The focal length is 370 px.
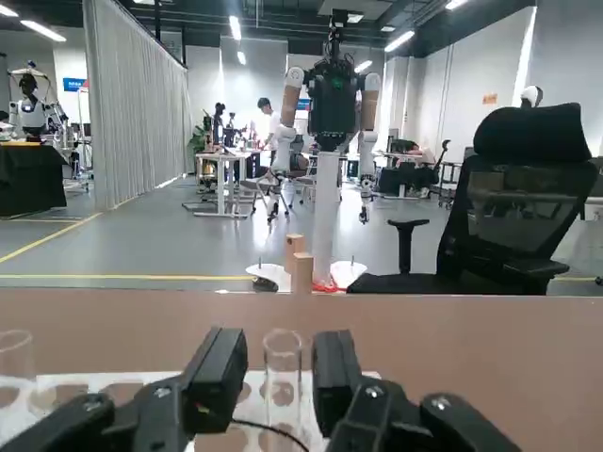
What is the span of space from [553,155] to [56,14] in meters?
7.605

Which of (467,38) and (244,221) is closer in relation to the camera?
(244,221)

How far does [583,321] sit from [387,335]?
0.988ft

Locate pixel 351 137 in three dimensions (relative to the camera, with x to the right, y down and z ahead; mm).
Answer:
(261, -512, 2008)

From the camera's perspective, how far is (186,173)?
771.3cm

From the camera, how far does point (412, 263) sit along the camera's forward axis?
10.336 feet

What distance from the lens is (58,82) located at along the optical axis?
620.5cm

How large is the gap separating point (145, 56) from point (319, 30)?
301.8 centimetres

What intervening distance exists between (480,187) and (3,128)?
5.806 m

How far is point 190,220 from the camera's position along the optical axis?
4156mm

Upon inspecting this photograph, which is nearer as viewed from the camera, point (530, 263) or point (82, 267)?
point (530, 263)

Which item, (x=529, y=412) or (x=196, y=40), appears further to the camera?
(x=196, y=40)

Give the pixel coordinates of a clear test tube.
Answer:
(282,368)

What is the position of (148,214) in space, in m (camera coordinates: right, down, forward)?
(-1.874, -0.188, 4.365)

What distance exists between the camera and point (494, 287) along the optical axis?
4.476ft

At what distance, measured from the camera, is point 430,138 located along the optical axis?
6.927m

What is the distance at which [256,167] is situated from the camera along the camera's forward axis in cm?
572.7

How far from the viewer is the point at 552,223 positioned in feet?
4.084
